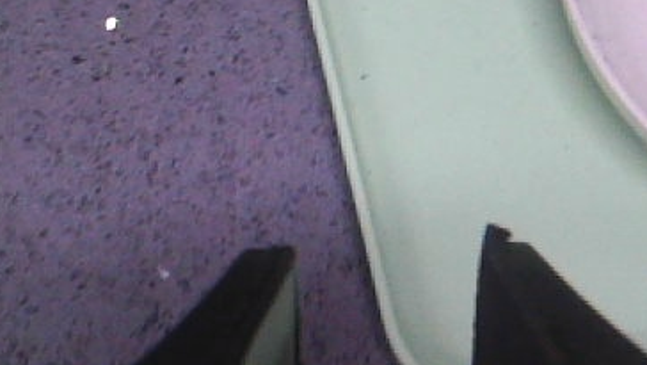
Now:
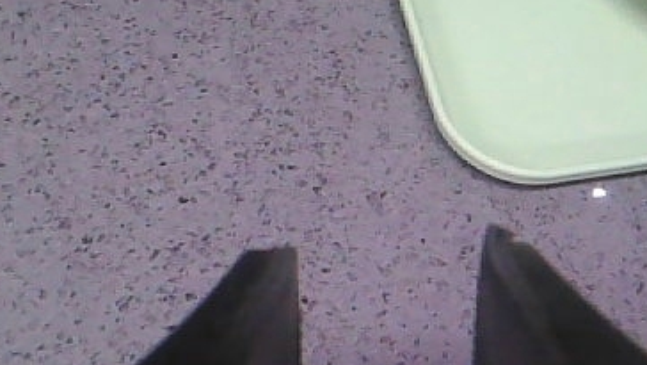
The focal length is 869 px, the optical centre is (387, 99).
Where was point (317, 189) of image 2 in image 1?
out of view
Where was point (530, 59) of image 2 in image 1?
hidden
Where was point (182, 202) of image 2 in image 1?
out of view
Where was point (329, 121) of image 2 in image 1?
hidden
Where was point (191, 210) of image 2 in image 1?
out of view
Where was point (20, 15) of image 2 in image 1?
out of view
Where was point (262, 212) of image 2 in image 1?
out of view
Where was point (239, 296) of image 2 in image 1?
on the gripper
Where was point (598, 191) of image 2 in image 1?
out of view
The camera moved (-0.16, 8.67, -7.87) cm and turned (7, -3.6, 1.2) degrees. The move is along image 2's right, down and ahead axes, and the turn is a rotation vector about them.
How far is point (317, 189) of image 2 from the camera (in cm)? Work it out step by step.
Match in image 1: out of view, so can't triangulate
Depth by eye ≈ 30.0 cm
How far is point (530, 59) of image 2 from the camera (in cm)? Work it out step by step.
Match in image 1: hidden, so can't triangulate
Depth by eye ≈ 34.2 cm
